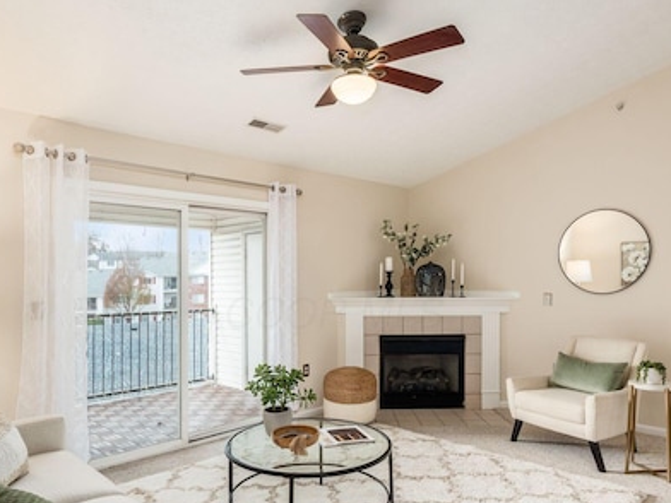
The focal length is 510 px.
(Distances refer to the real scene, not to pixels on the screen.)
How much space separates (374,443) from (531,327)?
284 centimetres

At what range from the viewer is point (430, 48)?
2.50 m

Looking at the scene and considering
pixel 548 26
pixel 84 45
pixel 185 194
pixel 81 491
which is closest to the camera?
pixel 81 491

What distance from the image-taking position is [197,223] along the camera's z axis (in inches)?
206

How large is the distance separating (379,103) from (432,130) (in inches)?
31.3

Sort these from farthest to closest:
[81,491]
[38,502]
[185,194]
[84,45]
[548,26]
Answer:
1. [185,194]
2. [548,26]
3. [84,45]
4. [81,491]
5. [38,502]

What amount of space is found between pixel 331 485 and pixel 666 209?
345 cm

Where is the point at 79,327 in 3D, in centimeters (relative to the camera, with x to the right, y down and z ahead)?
(-169, 52, 331)

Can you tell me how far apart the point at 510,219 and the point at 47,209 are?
159 inches

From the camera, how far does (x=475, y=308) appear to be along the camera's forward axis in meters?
5.10

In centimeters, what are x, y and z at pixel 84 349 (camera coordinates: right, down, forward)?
(-166, 66, 330)

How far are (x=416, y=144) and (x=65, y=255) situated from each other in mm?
3123

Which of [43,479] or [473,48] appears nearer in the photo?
[43,479]

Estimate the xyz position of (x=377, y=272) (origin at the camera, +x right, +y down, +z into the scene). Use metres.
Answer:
(0.46, 0.26, 5.63)

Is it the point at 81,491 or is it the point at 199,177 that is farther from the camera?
the point at 199,177

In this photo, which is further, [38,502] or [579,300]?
[579,300]

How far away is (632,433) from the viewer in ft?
11.1

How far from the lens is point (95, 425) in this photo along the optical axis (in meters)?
4.26

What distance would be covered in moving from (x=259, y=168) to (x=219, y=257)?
4.36ft

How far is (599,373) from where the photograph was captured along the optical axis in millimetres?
3648

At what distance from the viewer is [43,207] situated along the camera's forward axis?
3.21 metres

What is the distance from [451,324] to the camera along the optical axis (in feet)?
16.7

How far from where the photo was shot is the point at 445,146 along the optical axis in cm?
503
